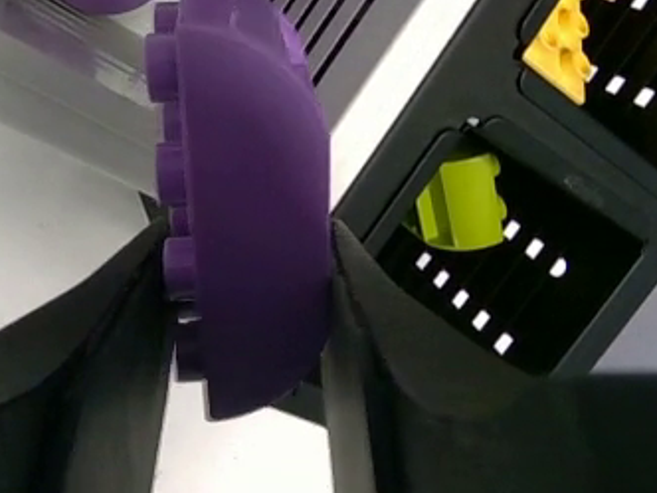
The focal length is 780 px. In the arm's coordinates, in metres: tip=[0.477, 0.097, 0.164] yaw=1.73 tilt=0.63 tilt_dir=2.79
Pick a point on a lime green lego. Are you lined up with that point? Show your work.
Lime green lego: pixel (460, 204)
Spot straight below the gripper: (248, 232)
Error right in the image: about 0.084 m
Error up in the image: about -0.030 m (measured in the arm's xy plane; from this camera angle, the point appears above the landing spot)
Image right, in the arm's axes = (cos(yaw), sin(yaw)) = (cos(1.73), sin(1.73)) = (-0.159, 0.987)
Image up, in the arm's axes = (-sin(yaw), cos(yaw)) = (-0.987, -0.159)
Move = error right * image right + error up * image up = 0.084 * (-0.159, 0.987) + (-0.030) * (-0.987, -0.159) = (0.016, 0.088) m
Target = tip + move = (0.477, 0.097) + (0.016, 0.088) = (0.493, 0.185) m
Distance to move = sqrt(0.016^2 + 0.088^2) = 0.089 m
Lined up (within 0.02 m)? 0.089 >= 0.02, so no
